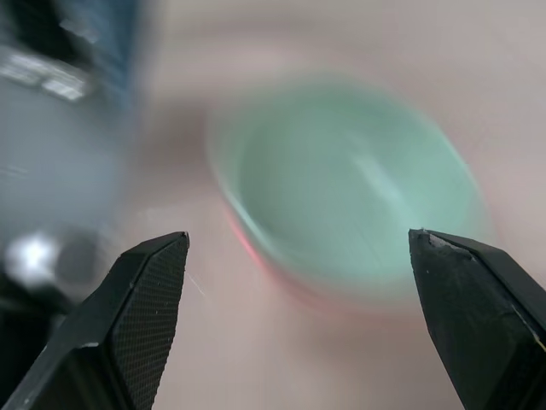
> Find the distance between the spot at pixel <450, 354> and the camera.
8 cm.
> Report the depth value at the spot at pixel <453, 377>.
7 cm, roughly.
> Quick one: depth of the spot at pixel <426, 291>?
Estimated at 9 cm.
